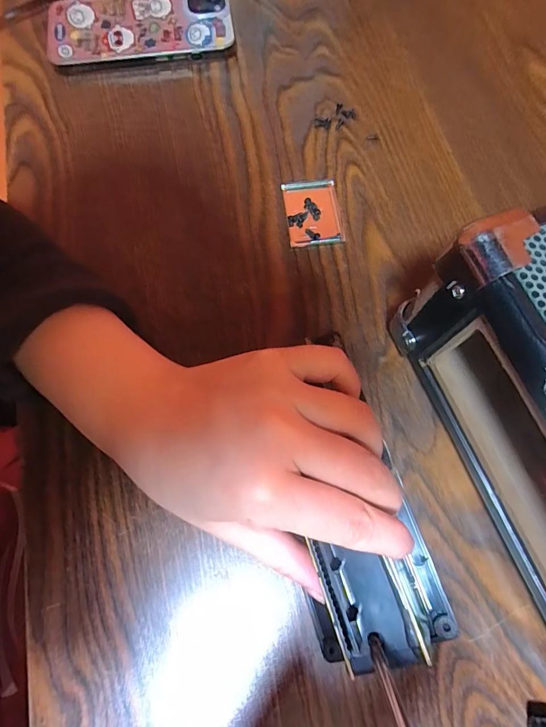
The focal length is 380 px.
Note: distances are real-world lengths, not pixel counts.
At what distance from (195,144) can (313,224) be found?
11.5cm

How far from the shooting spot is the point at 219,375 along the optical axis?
160 mm

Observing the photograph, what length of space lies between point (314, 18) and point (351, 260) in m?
0.22

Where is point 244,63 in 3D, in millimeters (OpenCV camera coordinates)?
(-23, -244, 309)

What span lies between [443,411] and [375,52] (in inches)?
12.08

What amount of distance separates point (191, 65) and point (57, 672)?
0.42 metres

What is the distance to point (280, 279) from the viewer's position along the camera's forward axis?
0.26 metres

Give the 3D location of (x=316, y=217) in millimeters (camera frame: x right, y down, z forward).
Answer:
(31, -102, 268)

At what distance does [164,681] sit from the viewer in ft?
0.62

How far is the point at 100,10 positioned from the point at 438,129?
309mm

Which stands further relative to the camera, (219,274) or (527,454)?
(219,274)

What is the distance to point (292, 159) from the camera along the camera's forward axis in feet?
0.93

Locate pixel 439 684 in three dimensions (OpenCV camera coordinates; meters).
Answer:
(0.083, 0.160, 0.189)

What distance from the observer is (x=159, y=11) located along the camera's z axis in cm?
32.1

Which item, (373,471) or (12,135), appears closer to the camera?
(373,471)

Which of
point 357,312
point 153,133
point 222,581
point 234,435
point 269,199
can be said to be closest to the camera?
point 234,435

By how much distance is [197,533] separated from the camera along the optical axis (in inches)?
8.23

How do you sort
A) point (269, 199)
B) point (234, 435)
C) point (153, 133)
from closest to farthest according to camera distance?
point (234, 435)
point (269, 199)
point (153, 133)

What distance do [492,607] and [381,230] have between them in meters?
0.23

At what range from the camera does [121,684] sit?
0.19 m

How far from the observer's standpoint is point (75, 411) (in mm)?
178

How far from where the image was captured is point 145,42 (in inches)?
12.34

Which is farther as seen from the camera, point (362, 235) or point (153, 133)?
point (153, 133)
